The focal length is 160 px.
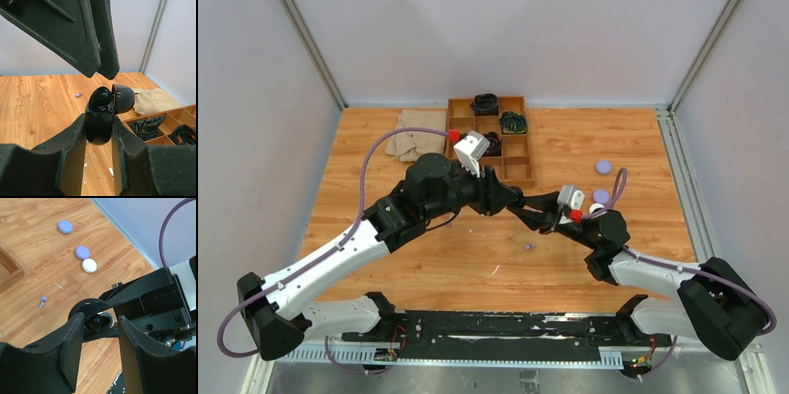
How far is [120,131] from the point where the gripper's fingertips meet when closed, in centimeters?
5.1

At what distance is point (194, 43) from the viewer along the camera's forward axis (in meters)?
0.62

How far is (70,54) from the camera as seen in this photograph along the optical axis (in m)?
0.10

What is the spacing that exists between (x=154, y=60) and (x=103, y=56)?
79.1cm

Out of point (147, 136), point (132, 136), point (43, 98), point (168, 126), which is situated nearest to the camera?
point (132, 136)

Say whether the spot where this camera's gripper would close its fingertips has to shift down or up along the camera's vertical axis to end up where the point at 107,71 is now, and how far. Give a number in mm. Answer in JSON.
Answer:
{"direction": "up", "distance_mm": 41}

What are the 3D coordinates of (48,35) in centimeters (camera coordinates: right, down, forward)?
(-3.3, -4.2, 10.7)

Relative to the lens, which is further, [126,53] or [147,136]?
[126,53]

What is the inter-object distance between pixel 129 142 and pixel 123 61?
82.4 centimetres

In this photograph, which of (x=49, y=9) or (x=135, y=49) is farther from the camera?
(x=135, y=49)

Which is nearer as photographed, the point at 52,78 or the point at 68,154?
the point at 68,154

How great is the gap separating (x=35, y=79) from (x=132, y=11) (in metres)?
0.54

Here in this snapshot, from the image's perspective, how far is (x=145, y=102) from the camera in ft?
1.78

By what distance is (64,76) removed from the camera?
73.2 centimetres

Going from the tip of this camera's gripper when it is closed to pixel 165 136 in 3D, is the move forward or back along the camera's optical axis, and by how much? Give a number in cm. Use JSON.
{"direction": "forward", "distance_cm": 27.0}

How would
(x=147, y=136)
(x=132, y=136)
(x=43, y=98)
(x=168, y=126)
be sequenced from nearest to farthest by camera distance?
1. (x=132, y=136)
2. (x=147, y=136)
3. (x=168, y=126)
4. (x=43, y=98)

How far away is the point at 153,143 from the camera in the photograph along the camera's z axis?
414 mm

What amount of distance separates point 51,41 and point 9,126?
41.8cm

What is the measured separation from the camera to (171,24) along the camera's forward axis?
716 millimetres

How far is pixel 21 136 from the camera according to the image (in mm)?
423

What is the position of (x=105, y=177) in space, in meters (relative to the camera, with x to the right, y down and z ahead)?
(0.016, 0.179, 0.355)

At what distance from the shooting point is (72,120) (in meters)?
0.50

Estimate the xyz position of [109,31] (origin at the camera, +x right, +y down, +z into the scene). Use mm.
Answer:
(9, -53, 127)

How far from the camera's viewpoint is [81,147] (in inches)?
4.27

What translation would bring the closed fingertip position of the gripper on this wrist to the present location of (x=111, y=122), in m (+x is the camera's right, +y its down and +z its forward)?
(0.009, 0.000, -0.030)

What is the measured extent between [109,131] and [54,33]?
78 mm
